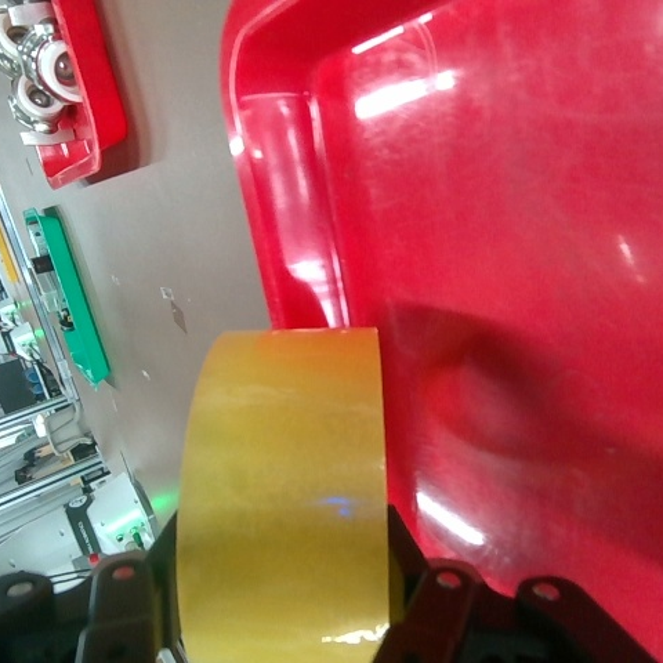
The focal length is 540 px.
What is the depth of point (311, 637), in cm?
11.5
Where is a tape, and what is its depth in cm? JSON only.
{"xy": [286, 470], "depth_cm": 12.2}
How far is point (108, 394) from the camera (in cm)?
109.3
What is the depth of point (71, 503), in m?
1.13
